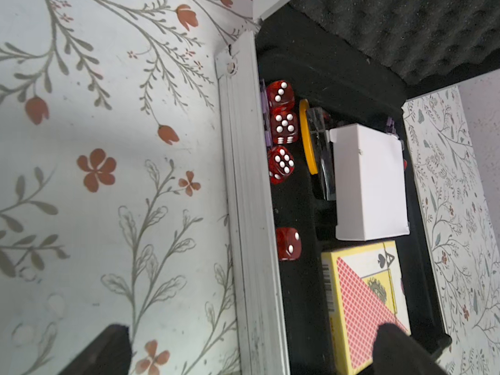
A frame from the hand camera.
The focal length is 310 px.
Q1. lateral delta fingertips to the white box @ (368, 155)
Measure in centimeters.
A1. From here, 7.3 centimeters to the right.

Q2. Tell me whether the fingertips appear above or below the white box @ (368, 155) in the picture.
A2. The fingertips appear below the white box @ (368, 155) in the picture.

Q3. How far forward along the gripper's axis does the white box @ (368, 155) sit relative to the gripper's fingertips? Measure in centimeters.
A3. Estimated 12.9 centimeters.

